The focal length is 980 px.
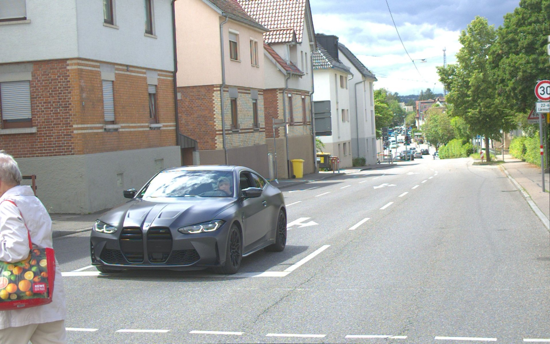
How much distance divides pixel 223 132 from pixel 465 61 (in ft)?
129

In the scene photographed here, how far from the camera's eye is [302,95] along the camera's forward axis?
5856 centimetres

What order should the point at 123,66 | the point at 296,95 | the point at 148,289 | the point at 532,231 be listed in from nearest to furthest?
the point at 148,289, the point at 532,231, the point at 123,66, the point at 296,95

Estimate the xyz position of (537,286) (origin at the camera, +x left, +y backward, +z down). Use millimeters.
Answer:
(-2993, -11127, 1332)

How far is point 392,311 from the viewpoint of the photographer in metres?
9.64

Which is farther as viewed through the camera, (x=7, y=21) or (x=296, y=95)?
(x=296, y=95)

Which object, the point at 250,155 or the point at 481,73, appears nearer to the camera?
the point at 250,155

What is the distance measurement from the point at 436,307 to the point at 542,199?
55.9 feet

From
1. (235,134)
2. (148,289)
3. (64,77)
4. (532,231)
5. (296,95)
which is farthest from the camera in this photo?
(296,95)

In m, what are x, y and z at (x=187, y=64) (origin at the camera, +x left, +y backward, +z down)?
(3.67, -42.09, -4.43)

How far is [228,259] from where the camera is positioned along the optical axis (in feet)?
40.4

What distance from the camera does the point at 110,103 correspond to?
1134 inches

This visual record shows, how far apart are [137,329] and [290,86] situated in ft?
152

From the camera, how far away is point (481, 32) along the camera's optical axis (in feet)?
247

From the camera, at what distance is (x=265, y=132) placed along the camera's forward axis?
4839 centimetres

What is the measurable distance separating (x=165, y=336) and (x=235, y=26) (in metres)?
35.3

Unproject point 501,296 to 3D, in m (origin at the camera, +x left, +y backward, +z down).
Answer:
(-2.48, -10.64, 1.37)

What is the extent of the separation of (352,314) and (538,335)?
198 centimetres

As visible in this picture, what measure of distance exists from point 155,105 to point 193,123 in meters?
9.74

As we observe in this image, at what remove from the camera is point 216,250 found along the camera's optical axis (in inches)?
482

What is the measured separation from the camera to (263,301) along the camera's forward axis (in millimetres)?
10509

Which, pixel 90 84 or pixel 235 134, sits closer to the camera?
pixel 90 84

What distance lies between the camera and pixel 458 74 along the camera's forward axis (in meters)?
76.2
